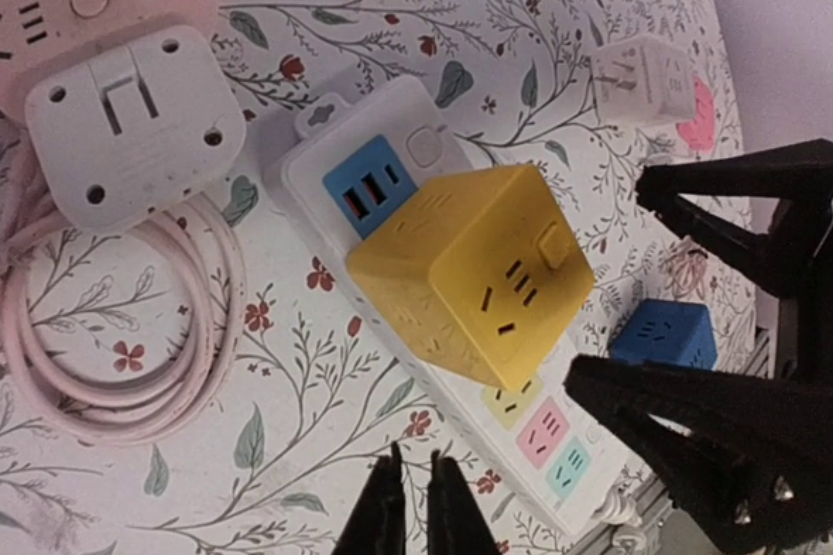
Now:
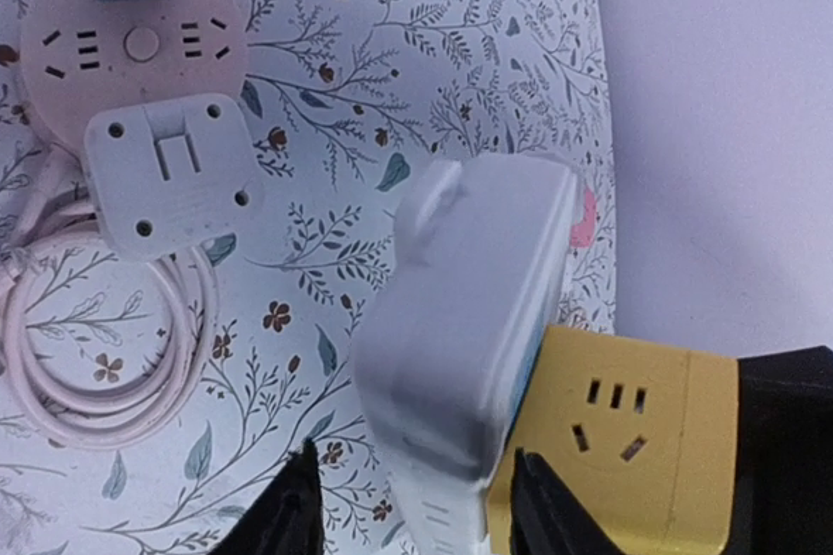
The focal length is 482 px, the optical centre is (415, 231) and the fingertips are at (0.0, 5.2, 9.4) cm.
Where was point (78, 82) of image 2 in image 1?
[26, 58]
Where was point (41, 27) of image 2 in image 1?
out of view
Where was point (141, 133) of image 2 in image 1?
[85, 90]
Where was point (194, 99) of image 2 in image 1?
[146, 39]
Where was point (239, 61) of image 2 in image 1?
out of view
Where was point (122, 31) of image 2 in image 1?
out of view
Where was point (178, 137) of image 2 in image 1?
[129, 84]
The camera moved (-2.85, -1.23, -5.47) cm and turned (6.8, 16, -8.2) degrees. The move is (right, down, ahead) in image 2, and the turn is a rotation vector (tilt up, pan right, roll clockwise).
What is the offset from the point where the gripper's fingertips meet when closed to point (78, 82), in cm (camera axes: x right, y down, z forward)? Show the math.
Match in image 1: (26, 58)
Lens distortion: too large to triangulate
Estimated depth: about 14.2 cm
Right of the camera: about -12.4 cm
Down from the camera: about -5.5 cm
From the fingertips = (right, down, depth) - fingertips = (-12.4, -5.5, 14.2) - (0.0, 5.2, 9.4) = (-12.4, -10.7, 4.8) cm
Would closing now pinch that exact spot? no
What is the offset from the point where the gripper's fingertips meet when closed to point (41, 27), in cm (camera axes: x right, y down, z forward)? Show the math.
Match in image 1: out of view, so can't triangulate
Estimated depth: about 12.8 cm
Right of the camera: about -13.6 cm
Down from the camera: about -7.4 cm
From the fingertips = (right, down, depth) - fingertips = (-13.6, -7.4, 12.8) - (0.0, 5.2, 9.4) = (-13.6, -12.6, 3.4) cm
Would closing now pinch that exact spot? no
